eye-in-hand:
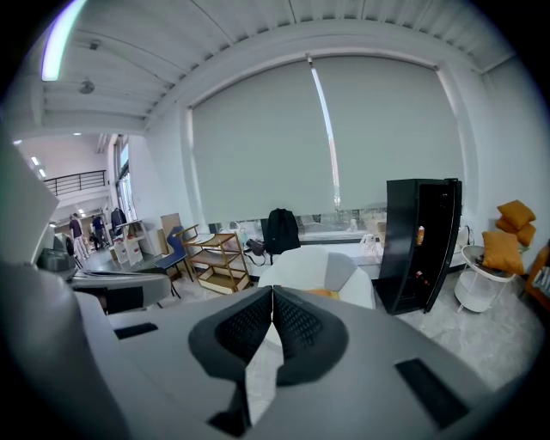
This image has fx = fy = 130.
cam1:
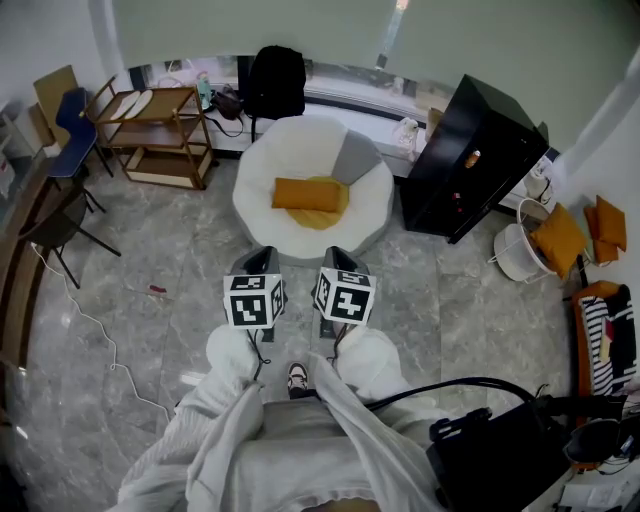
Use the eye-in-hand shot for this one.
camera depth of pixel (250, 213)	1517 mm
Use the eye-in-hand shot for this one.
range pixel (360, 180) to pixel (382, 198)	290 mm
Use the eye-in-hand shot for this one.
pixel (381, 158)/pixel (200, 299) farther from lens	pixel (200, 299)
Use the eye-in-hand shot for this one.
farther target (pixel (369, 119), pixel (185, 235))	pixel (185, 235)
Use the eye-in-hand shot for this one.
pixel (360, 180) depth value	1076 mm
